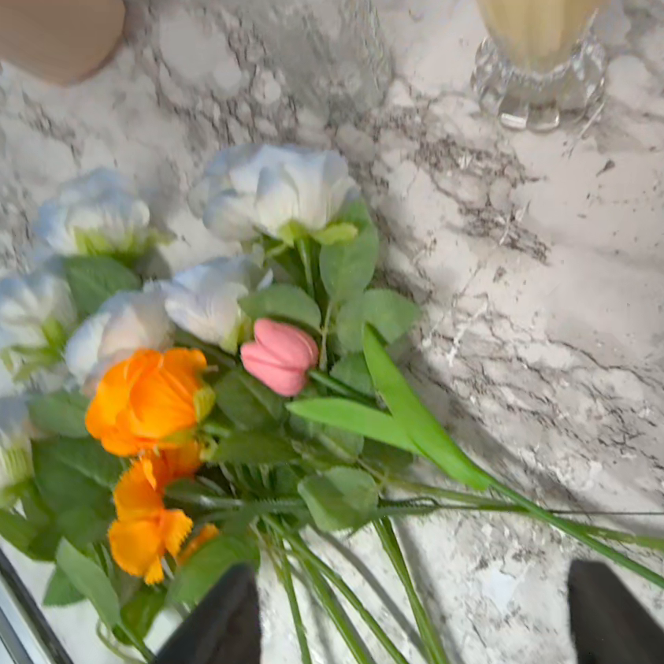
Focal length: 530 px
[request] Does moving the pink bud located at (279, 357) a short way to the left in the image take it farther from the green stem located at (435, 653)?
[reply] yes
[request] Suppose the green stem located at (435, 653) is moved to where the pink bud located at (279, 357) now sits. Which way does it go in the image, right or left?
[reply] left
